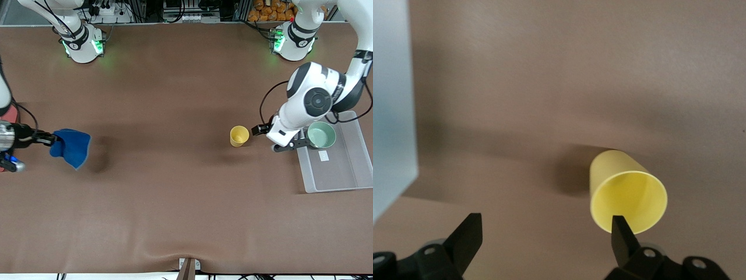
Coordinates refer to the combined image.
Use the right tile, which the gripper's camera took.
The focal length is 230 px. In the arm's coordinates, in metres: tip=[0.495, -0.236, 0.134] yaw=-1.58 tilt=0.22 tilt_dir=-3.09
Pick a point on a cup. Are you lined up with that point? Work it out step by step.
Cup: pixel (628, 195)
Where the gripper would land: (552, 158)
Offset right in the picture ~ 0.094 m
Offset up in the picture ~ -0.041 m
Picture right, in the arm's axes = (cos(yaw), sin(yaw)) = (cos(-1.58), sin(-1.58)) = (-0.009, -1.000)
Picture up, in the arm's axes = (-sin(yaw), cos(yaw)) = (1.000, -0.009)
Move = offset right * picture right + offset up * picture up = 0.094 * (-0.009, -1.000) + (-0.041) * (1.000, -0.009) = (-0.042, -0.094) m
New position = tip + move = (0.495, -0.236) + (-0.042, -0.094) = (0.453, -0.330) m
Distance to move = sqrt((-0.042)**2 + (-0.094)**2) = 0.103 m
Lined up (within 0.02 m)? 0.103 >= 0.02, so no
